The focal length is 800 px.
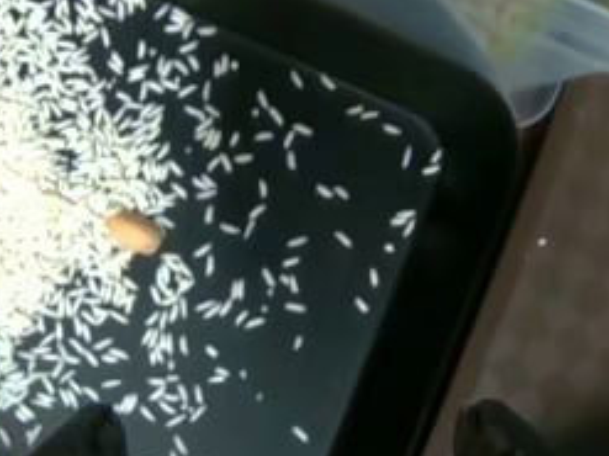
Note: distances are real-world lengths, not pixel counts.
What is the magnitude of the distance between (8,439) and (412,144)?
0.163 meters

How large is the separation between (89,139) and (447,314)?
127mm

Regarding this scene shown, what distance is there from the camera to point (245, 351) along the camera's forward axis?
0.875ft

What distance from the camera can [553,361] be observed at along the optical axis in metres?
0.289

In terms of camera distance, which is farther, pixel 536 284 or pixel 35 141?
pixel 536 284

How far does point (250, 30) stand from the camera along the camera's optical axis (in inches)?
10.31

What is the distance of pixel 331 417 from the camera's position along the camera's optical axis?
0.895ft

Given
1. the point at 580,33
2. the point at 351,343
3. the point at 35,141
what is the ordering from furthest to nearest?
the point at 351,343 → the point at 35,141 → the point at 580,33

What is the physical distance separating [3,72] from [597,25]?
0.177 meters

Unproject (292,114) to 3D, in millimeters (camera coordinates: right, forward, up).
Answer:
(-4, 268, 39)

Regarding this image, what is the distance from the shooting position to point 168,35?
26.0cm

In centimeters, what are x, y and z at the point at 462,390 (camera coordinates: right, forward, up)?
(5.4, 28.2, -5.5)

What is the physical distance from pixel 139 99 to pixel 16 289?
0.072m

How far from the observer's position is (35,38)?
252 mm

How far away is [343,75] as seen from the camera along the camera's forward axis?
26.8cm

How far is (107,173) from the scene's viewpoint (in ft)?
0.842

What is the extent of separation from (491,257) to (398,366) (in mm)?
47

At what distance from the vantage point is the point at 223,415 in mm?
266

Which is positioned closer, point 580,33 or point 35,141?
point 580,33

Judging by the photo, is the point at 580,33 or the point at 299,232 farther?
the point at 299,232

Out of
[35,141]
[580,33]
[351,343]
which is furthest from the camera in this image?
[351,343]

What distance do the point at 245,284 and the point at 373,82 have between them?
0.262 ft

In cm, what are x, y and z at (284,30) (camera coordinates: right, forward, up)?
(-0.7, 25.8, 6.5)
